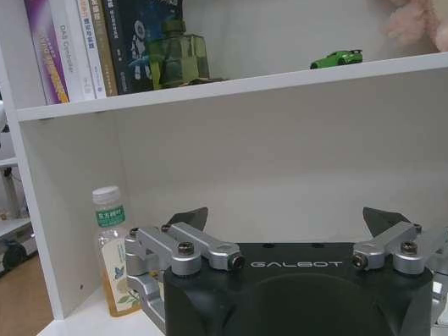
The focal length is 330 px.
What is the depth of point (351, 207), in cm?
68.7
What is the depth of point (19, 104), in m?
0.500
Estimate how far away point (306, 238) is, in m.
0.709
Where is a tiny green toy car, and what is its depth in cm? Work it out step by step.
Location: (337, 58)
Endpoints: (312, 62), (362, 55)
Size in pixels = sqrt((362 - 312)^2 + (62 - 55)^2) = 50 px
Real size ≈ 7.6 cm
Depth = focal length * real size / size in pixels = 330 * 7.6 / 50 = 50.2 cm
